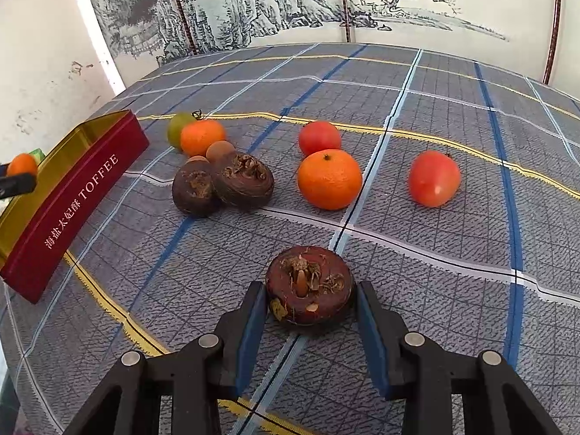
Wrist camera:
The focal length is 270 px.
**Tap the dark brown round fruit at x=308, y=279 on its side farthest from the green fruit at x=180, y=120. Does it scoot right or left as the camera sees it?**
Left

**Assuming the green fruit at x=180, y=120 and the dark brown round fruit at x=308, y=279 were identical in real size, which would cover more pixels, the dark brown round fruit at x=308, y=279 or the green fruit at x=180, y=120?**
The dark brown round fruit

**If a cloth were dragged sideways across the view toward the right, which would be the final one it met, the green fruit at x=180, y=120 or the dark brown round fruit at x=308, y=279?**
The dark brown round fruit

**Were both items moved onto the same ray from the camera without changing their distances, which would be the occluded one, the dark brown round fruit at x=308, y=279 or the green fruit at x=180, y=120?**
The green fruit

